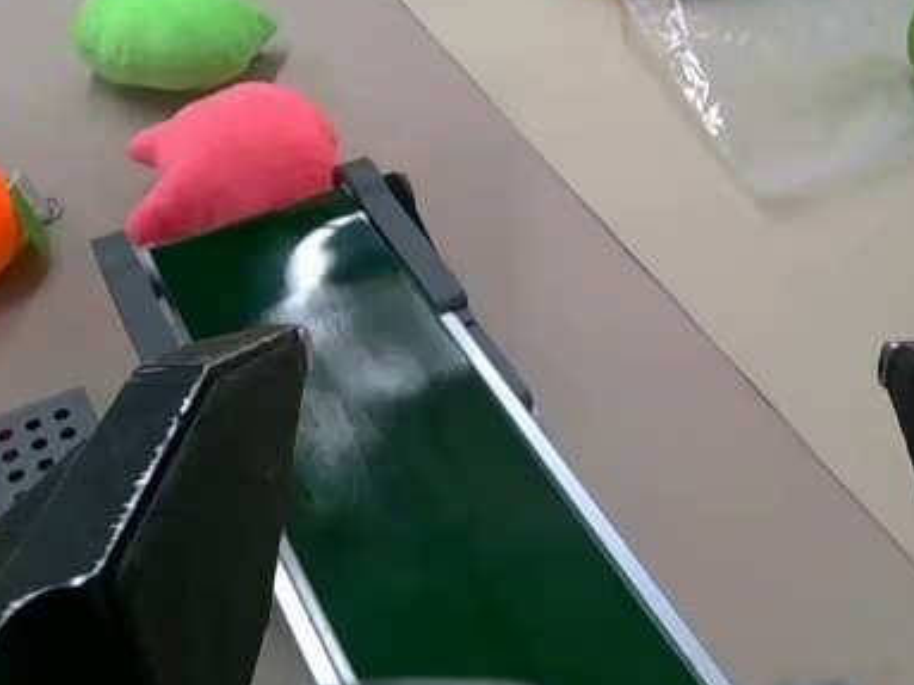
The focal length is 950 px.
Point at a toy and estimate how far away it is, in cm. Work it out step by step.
Position in the image: (158, 27)
Edge pixels: (75, 29), (275, 29)
Apparent size = 275 - 75 = 200 px
Physical size ~ 10.2 cm
Depth = focal length * physical size / apparent size = 950 * 10.2 / 200 = 48.5 cm
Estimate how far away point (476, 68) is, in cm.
56.1
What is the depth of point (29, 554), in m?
0.059
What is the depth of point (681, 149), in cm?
52.0
